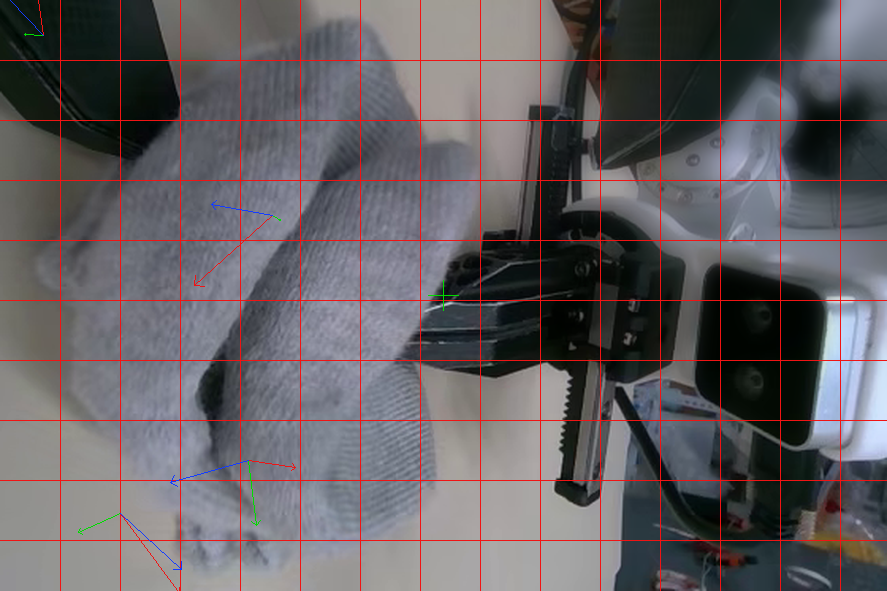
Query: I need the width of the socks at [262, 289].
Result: Roughly 5.9 cm
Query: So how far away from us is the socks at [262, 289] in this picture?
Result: Roughly 7.7 cm
